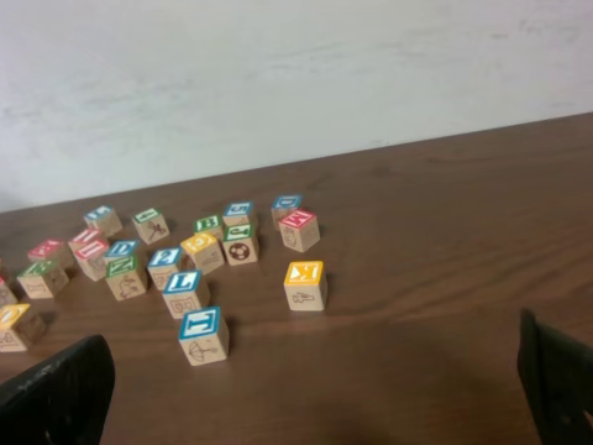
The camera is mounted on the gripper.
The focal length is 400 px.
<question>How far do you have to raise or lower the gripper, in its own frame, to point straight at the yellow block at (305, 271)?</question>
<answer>109 mm down</answer>
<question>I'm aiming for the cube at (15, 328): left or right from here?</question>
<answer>Left</answer>
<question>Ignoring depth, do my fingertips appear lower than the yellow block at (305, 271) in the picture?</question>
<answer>Yes</answer>
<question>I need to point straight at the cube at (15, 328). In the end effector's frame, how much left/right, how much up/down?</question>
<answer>258 mm left and 160 mm down</answer>
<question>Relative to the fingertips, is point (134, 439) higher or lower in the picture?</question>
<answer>Lower</answer>
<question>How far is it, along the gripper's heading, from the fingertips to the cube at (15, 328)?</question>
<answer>205 mm</answer>
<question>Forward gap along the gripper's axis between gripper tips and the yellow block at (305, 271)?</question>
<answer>220 mm</answer>
